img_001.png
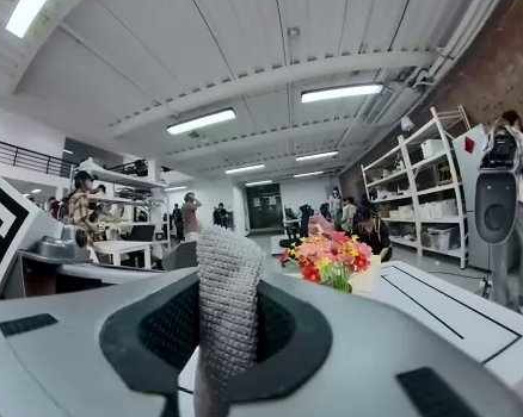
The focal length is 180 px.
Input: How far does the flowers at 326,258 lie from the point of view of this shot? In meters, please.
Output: 0.29
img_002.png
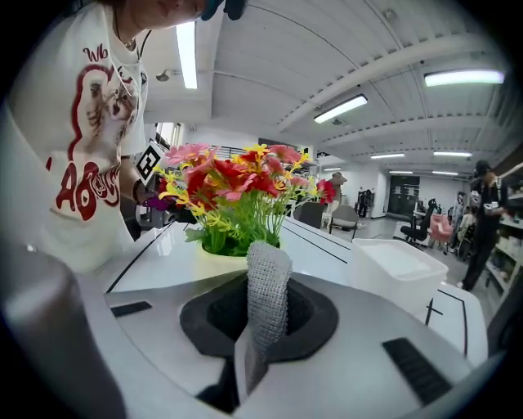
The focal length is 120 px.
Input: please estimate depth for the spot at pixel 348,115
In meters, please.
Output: 2.25
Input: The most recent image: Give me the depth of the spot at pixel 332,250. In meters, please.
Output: 0.31
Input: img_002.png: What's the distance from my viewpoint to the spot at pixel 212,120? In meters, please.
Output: 3.01
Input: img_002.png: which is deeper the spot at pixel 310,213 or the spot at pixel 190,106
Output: spot at pixel 190,106
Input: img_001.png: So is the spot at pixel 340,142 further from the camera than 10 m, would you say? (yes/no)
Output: No.
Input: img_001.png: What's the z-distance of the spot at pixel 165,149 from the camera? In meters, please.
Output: 4.07
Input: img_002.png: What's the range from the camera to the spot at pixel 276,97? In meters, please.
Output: 2.14
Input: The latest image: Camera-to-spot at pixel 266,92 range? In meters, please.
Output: 2.00
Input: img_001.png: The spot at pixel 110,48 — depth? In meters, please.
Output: 1.04
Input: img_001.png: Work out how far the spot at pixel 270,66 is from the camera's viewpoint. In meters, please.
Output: 2.00
